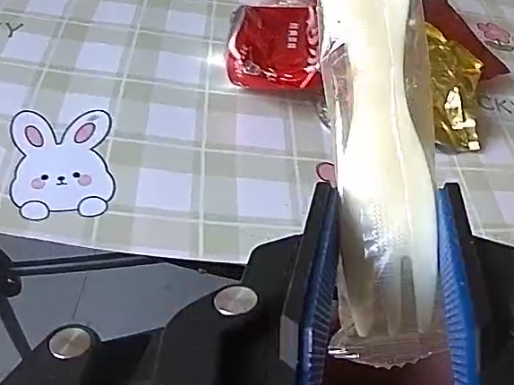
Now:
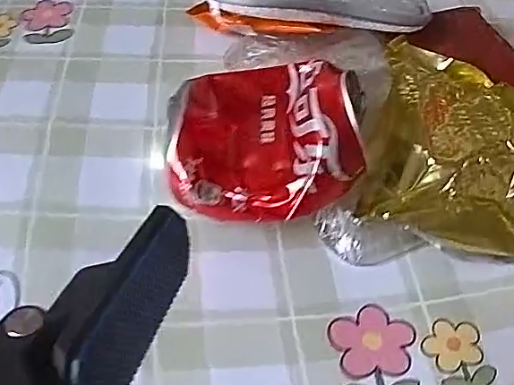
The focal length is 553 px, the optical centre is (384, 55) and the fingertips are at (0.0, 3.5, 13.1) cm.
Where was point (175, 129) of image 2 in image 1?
[234, 30]
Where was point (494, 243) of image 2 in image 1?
[435, 137]
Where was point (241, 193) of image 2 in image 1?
[272, 72]
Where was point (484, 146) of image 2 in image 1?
[433, 73]
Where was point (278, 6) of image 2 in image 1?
out of view
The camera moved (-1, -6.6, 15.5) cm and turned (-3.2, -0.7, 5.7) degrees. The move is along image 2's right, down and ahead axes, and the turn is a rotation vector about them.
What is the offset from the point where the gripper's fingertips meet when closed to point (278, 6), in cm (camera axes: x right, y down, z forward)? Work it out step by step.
Match in image 1: out of view, so can't triangulate
Estimated depth ≈ 32.3 cm
Right of the camera = (x - centre x) · depth / focal length = (278 - 384) · 32.3 / 553 = -6.2 cm
Down from the camera = (y - centre y) · depth / focal length = (6 - 55) · 32.3 / 553 = -2.9 cm
From the fingertips = (right, down, depth) - fingertips = (-6.2, -2.9, 32.3) - (0.0, 3.5, 13.1) = (-6.2, -6.4, 19.2) cm
If I closed now, would that point be between the fingertips? no
